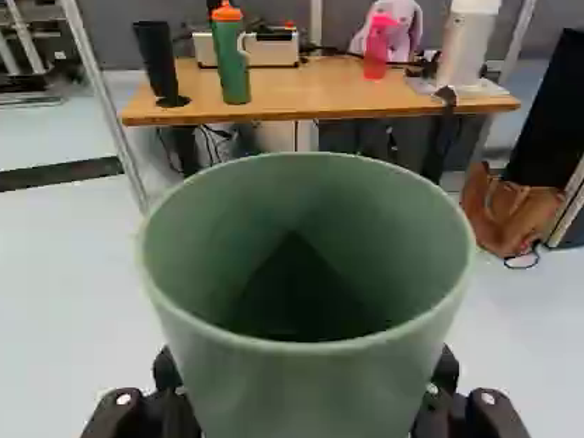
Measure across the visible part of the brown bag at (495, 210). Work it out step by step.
True size ≈ 38.6 cm
Edge pixels: (460, 197), (548, 230)
Apparent size = √((548 - 460)² + (230 - 197)²) = 94 px
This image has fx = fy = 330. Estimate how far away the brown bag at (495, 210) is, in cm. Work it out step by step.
Depth = focal length · true size / apparent size = 330 · 38.6 / 94 = 135.5 cm
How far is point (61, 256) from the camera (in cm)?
145.8
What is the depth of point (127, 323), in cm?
119.1
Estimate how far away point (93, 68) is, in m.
1.17
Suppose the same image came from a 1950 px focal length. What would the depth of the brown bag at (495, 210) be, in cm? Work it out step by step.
Depth = focal length · true size / apparent size = 1950 · 38.6 / 94 = 800.7 cm
